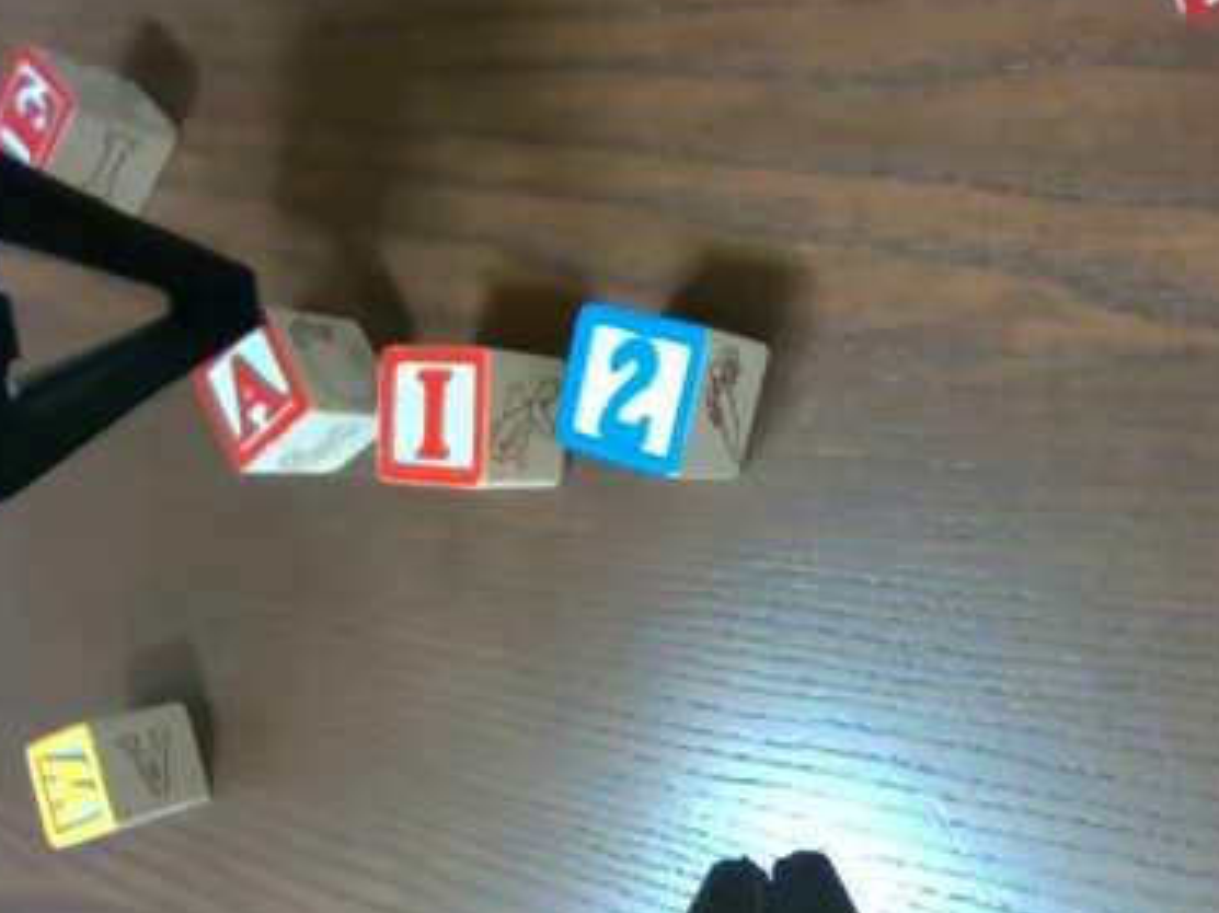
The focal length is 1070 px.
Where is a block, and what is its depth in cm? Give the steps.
Pixel: (113, 766)
Edge pixels: (99, 721), (134, 824)
Apparent span = √((134 − 99)² + (824 − 721)²) = 109 px
Physical span ≈ 2.9 cm
Depth = focal length × physical span ÷ apparent span = 1070 × 2.9 ÷ 109 = 28.5 cm
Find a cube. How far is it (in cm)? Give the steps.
Pixel: (287, 389)
Edge pixels: (285, 310), (285, 474)
Apparent span = 474 − 310 = 164 px
Physical span ≈ 3.9 cm
Depth = focal length × physical span ÷ apparent span = 1070 × 3.9 ÷ 164 = 25.4 cm
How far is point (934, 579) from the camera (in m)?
0.218
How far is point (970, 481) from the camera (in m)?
0.214
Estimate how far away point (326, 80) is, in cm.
27.5
